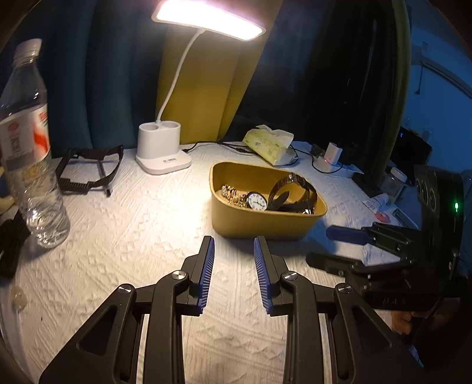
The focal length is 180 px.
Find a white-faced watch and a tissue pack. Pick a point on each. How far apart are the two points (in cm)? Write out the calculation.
White-faced watch: at (257, 201), depth ≈ 27.2 cm
Tissue pack: at (270, 145), depth ≈ 41.8 cm
Offset in the image plane ≈ 13.7 cm
Depth offset = 41.8 - 27.2 = 14.6 cm
Straight-line distance = √(offset in the image plane² + depth offset²) = √(13.7² + 14.6²) = 20.0 cm
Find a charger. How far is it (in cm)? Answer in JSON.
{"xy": [332, 155], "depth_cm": 48.3}
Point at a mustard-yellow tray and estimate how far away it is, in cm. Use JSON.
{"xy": [260, 227], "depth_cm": 21.4}
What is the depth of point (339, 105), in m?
0.86
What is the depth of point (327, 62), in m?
0.80
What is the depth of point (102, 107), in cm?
27.0
